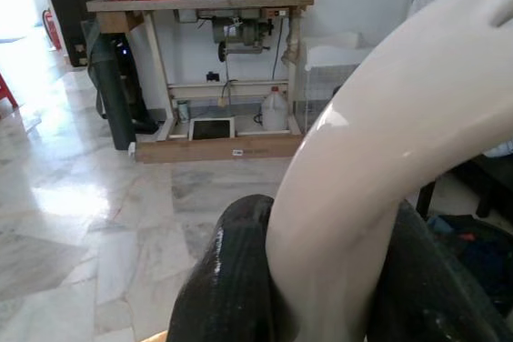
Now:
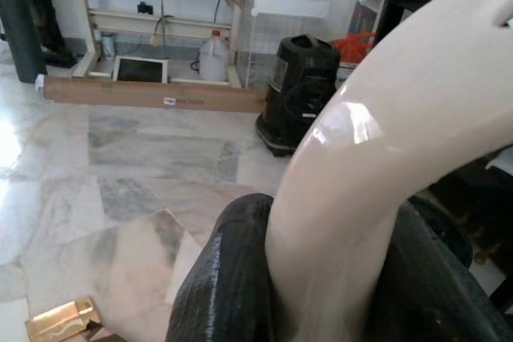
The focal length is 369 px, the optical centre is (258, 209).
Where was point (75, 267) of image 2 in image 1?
[168, 301]
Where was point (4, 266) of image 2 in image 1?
[113, 301]
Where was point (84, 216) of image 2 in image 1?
[172, 257]
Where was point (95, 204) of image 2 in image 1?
[180, 246]
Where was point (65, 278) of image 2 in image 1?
[161, 310]
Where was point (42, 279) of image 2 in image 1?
[143, 311]
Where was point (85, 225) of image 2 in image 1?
[174, 264]
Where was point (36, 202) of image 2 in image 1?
[134, 247]
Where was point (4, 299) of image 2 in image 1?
[115, 328]
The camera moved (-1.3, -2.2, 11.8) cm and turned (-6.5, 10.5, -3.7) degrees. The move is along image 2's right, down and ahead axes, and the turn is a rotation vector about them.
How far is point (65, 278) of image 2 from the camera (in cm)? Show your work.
Same point in image 1: (161, 310)
Lens distortion: small
With the camera's turn undone = (161, 310) rotated by (6.5, -10.5, 3.7) degrees = (82, 263)
Shift in x = 82 − 65 = 17 px
Pixels from centre = 82 − 258 = -176 px
Depth = (focal length × move right − pixels from centre × move ahead) / shift = (369 × (-1.3) − (-176) × 11.8) / 17 = (-479.7 − (-2076.8)) / 17 = 1597.1 / 17 = 93.9 cm
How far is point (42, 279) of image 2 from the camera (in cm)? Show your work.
Same point in image 1: (143, 311)
Lens distortion: small
With the camera's turn undone = (143, 311) rotated by (6.5, -10.5, 3.7) degrees = (62, 263)
Shift in x = 62 − 42 = 20 px
Pixels from centre = 62 − 258 = -196 px
Depth = (focal length × move right − pixels from centre × move ahead) / shift = (369 × (-1.3) − (-196) × 11.8) / 20 = (-479.7 − (-2312.8)) / 20 = 1833.1 / 20 = 91.7 cm
